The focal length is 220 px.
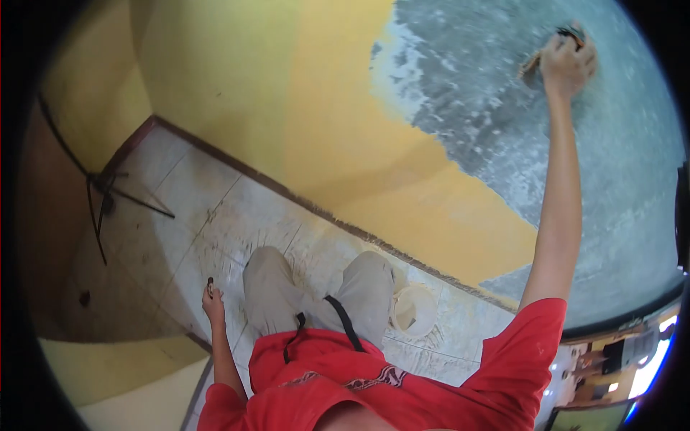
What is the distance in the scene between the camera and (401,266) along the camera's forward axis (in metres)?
1.044

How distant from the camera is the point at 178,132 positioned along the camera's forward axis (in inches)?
35.16

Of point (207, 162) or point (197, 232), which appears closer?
point (197, 232)

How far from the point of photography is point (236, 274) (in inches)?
32.01

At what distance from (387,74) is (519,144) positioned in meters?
0.318

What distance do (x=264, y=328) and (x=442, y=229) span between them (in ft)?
2.156

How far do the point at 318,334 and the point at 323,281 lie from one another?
394 millimetres

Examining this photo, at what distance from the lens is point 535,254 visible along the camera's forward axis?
0.789ft

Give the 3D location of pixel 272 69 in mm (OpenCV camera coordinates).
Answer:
(-215, -391, 460)

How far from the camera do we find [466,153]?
17.75 inches

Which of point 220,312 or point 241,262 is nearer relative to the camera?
point 220,312

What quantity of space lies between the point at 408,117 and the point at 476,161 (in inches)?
7.56

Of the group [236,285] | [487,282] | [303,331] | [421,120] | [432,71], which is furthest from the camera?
[487,282]

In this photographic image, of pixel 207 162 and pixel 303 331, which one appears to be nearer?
pixel 303 331

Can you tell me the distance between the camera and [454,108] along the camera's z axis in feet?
1.240

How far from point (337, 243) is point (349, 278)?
31.7 centimetres

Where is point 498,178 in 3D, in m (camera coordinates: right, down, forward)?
(0.357, -0.096, 0.458)

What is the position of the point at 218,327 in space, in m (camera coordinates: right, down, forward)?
(-0.347, 0.284, 0.439)

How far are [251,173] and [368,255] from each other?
0.660 metres

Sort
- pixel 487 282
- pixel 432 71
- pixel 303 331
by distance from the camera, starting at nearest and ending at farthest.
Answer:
pixel 432 71
pixel 303 331
pixel 487 282

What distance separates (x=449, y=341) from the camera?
940 mm

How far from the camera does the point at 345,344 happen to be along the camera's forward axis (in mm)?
501

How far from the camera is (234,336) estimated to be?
2.317 feet
